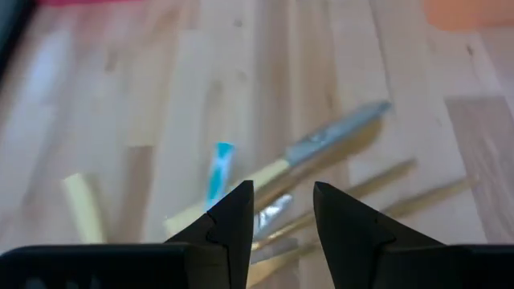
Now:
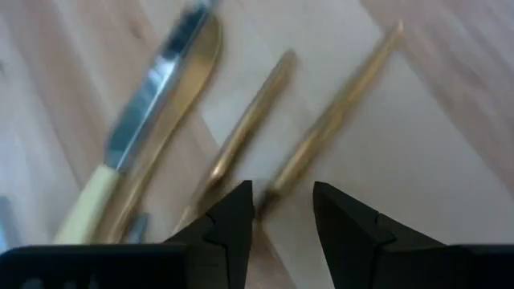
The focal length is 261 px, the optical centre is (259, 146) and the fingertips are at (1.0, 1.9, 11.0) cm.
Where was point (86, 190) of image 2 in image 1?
[266, 165]
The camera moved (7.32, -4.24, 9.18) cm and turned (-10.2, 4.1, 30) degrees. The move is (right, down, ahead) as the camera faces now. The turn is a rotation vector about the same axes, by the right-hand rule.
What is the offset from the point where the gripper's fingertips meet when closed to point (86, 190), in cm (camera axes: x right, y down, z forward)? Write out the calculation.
Same point in image 1: (266, 165)
Lens distortion: small
With the camera's turn undone = (266, 165) rotated by (10.2, -4.1, -30) degrees = (245, 119)
Disparity in x = 245 - 86 = 159 px
Pixels from centre = 245 - 259 = -14 px
Depth = (focal length * move right - pixels from centre * move ahead) / disparity = (261 * 7.32 - (-14) * 9.18) / 159 = (1910.52 - (-128.52)) / 159 = 2039.04 / 159 = 12.8 cm
Right of the camera = (x - centre x) * depth / focal length = (86 - 259) * 12.8 / 261 = -8.5 cm
Down from the camera = (y - centre y) * depth / focal length = (190 - 146) * 12.8 / 261 = 2.2 cm
From the fingertips = (right, down, depth) - fingertips = (-8.5, 2.2, 12.8) - (1.0, 1.9, 11.0) = (-9.5, 0.3, 1.8) cm
Between the fingers? no
